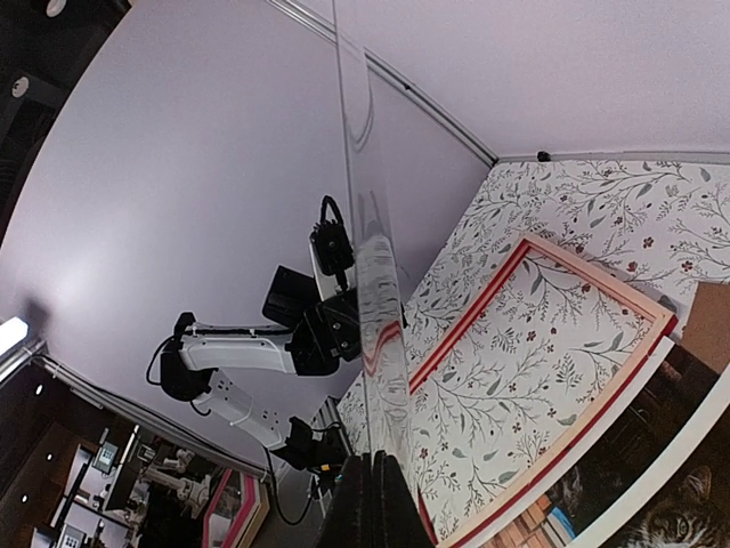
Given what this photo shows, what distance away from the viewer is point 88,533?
7.565 feet

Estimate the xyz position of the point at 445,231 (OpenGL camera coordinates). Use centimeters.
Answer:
(19.5, 10.0, -95.1)

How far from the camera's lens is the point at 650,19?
283 millimetres

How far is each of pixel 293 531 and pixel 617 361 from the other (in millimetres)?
728

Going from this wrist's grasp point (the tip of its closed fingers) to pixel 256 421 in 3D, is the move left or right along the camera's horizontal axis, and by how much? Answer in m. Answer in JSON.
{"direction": "left", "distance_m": 0.196}

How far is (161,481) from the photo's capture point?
4.078ft

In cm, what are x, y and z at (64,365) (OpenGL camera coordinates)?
(-75.8, -23.6, -75.1)

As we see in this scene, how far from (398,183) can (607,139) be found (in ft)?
1.582

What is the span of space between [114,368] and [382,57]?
966mm

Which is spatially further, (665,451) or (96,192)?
(96,192)

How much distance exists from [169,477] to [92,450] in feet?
9.578

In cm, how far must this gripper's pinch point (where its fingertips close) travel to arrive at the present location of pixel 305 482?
83.9

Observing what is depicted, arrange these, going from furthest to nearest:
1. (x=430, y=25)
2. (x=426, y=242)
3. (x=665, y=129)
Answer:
(x=426, y=242)
(x=430, y=25)
(x=665, y=129)

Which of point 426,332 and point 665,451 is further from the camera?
point 426,332

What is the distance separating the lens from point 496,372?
0.543 metres

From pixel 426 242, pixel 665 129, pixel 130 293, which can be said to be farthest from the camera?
pixel 426 242

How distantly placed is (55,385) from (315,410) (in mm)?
731

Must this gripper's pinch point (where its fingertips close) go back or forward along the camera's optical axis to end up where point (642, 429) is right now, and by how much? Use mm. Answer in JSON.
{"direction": "forward", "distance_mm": 209}

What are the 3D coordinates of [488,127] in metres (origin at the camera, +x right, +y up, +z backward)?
(0.273, 0.322, -0.801)

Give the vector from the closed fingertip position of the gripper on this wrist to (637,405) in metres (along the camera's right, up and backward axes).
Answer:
(0.281, -0.088, -0.229)

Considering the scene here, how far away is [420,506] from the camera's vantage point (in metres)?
0.504

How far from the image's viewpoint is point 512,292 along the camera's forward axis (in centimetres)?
60.7

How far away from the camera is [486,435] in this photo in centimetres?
49.0

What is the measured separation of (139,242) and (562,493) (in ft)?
2.899

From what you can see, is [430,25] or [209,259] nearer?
[430,25]

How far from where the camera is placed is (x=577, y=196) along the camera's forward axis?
1.893 ft

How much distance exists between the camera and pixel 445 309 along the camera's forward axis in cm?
74.7
